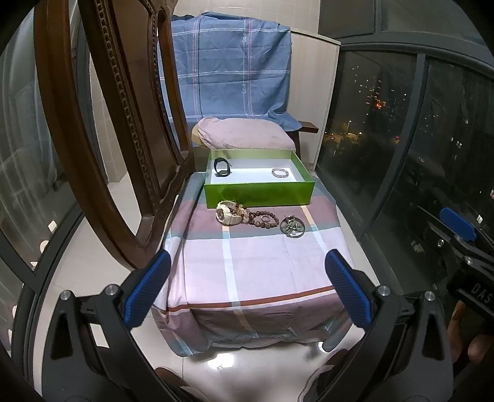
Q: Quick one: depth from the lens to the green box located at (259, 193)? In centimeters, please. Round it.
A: 46
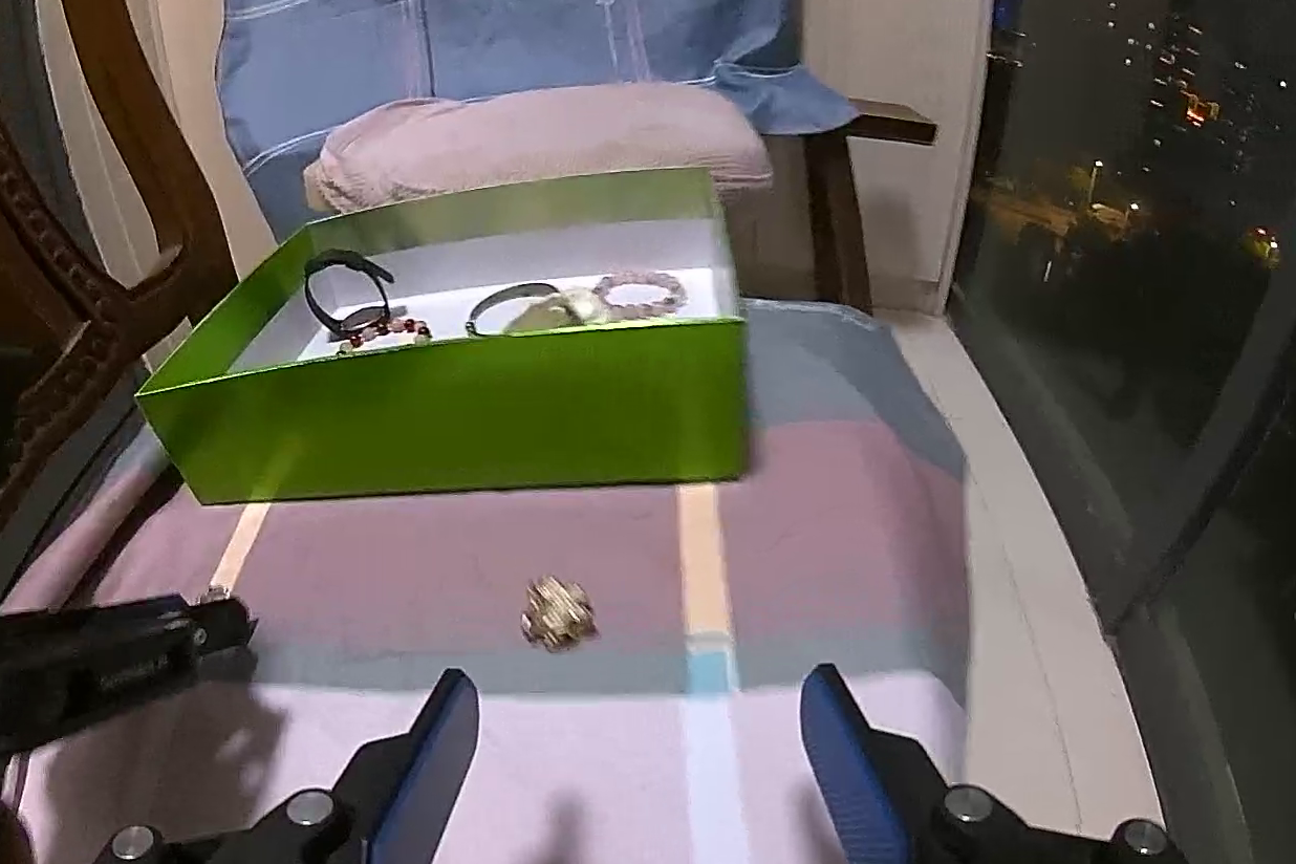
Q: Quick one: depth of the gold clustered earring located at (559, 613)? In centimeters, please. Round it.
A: 21
